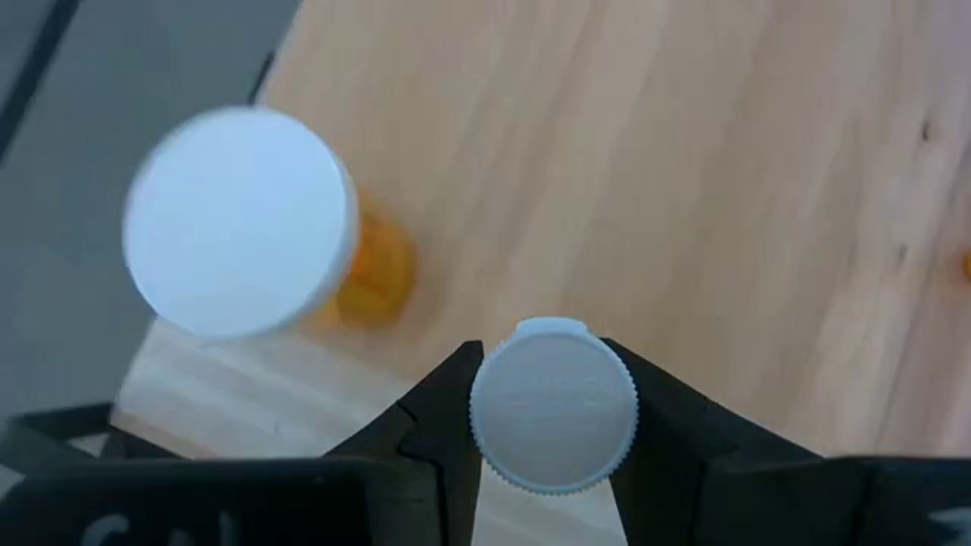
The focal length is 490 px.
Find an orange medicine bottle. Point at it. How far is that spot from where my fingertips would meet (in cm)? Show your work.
Where the fingertips would meet: at (536, 363), depth ≈ 11.0 cm
Orange medicine bottle: at (553, 408), depth ≈ 7.5 cm
Forward = object depth − fingertip depth = 7.5 − 11.0 = -3.5 cm
Right of the fingertips ≈ -0.1 cm
Down from the fingertips ≈ 0.1 cm
Distance = √(forward² + right² + down²) = √((-3.5)² + (-0.1)² + 0.1²) = 3.5 cm
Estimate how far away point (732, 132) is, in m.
0.298
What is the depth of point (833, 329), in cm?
27.9
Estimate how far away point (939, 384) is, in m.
0.269
